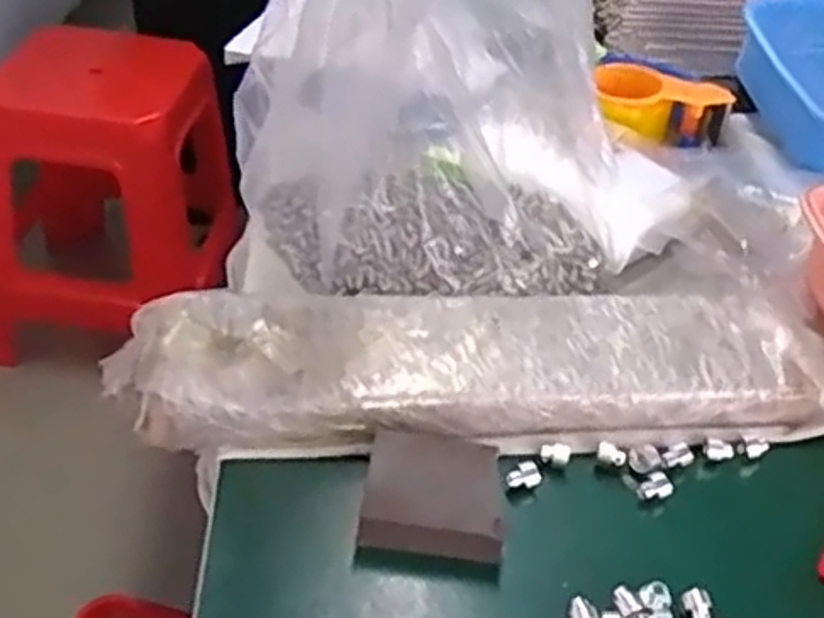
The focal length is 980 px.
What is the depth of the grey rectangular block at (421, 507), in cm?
57.4
